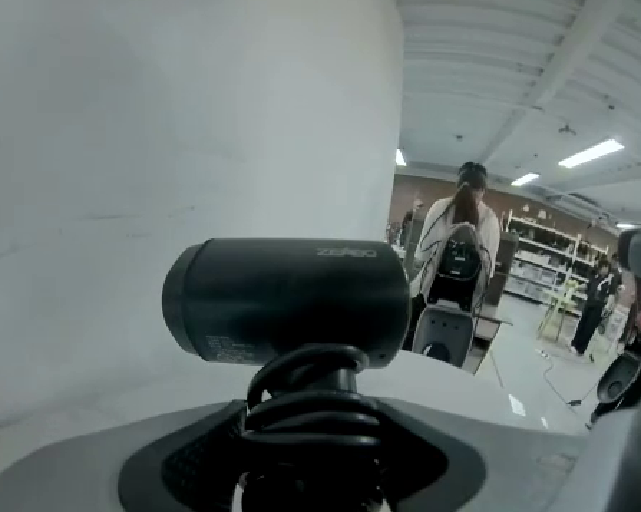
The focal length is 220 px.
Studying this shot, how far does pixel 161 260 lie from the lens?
0.789ft

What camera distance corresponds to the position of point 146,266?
0.22 meters

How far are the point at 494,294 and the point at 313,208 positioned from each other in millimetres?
1701

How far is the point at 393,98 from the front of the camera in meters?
1.19

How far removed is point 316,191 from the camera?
1.902ft

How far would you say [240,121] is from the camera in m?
0.32

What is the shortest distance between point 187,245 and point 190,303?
0.22 meters

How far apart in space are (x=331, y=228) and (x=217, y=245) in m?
0.62

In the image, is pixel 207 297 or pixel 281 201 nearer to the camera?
pixel 207 297

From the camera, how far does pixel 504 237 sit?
4.660 ft

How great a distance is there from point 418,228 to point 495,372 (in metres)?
1.62

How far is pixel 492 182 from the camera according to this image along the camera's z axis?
431.4cm

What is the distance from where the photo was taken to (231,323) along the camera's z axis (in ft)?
0.33

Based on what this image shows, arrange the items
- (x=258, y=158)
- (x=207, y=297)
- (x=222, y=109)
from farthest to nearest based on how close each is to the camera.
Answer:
1. (x=258, y=158)
2. (x=222, y=109)
3. (x=207, y=297)

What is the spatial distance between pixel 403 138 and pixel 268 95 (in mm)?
4372

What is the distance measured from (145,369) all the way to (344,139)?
770mm

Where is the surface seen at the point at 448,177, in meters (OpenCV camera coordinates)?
(2.925, -1.895, 4.622)

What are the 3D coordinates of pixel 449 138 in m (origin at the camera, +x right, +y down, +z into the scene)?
(2.217, -2.102, 3.348)

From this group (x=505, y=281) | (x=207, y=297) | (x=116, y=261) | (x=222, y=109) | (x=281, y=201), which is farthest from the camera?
(x=505, y=281)

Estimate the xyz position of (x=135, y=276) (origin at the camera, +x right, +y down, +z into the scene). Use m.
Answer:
(-0.222, 0.016, 0.210)

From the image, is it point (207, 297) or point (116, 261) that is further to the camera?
point (116, 261)

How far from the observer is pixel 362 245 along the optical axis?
12.1 centimetres

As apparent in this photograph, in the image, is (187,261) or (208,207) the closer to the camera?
(187,261)
